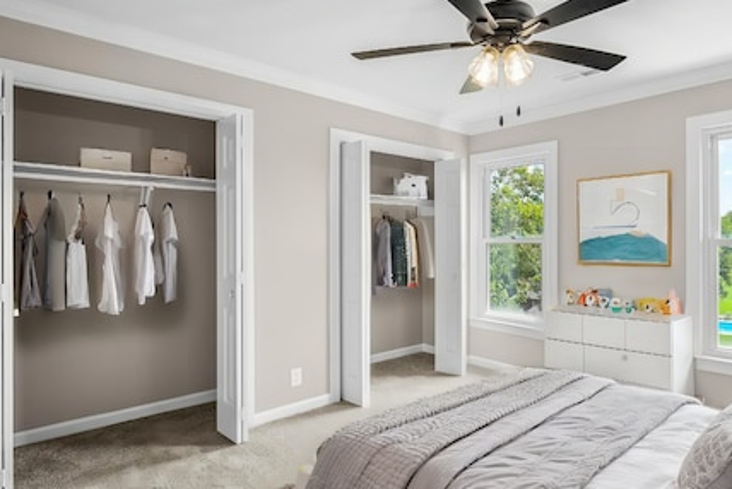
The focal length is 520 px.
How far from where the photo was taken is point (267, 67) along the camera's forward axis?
149 inches

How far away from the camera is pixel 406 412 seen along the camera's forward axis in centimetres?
220

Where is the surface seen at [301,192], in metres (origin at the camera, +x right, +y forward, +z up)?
(-0.47, 4.05, 0.40)

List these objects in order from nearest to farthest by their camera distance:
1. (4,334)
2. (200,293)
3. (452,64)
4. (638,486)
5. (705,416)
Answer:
1. (638,486)
2. (705,416)
3. (4,334)
4. (452,64)
5. (200,293)

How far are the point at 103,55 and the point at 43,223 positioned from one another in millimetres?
1157

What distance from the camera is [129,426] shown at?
12.7ft

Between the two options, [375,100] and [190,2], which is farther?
[375,100]

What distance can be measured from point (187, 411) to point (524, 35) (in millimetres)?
3575

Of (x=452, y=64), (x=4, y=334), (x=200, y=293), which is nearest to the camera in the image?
(x=4, y=334)

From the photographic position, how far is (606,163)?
413 cm

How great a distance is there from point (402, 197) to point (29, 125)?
2893 mm

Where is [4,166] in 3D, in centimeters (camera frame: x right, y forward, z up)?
(-168, 265, 37)

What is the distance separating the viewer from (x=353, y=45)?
3.31m

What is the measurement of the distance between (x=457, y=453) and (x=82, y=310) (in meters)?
3.07

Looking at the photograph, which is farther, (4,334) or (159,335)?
(159,335)

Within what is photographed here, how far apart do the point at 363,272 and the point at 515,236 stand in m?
1.72

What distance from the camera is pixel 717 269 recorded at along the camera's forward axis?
11.6 ft

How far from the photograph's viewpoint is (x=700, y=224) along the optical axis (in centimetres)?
354

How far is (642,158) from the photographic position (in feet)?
12.8

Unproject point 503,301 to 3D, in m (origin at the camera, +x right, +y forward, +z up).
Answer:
(1.39, 5.11, -0.57)

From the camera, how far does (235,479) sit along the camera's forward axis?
3022 millimetres

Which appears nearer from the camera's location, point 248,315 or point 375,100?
point 248,315

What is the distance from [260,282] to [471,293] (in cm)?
236
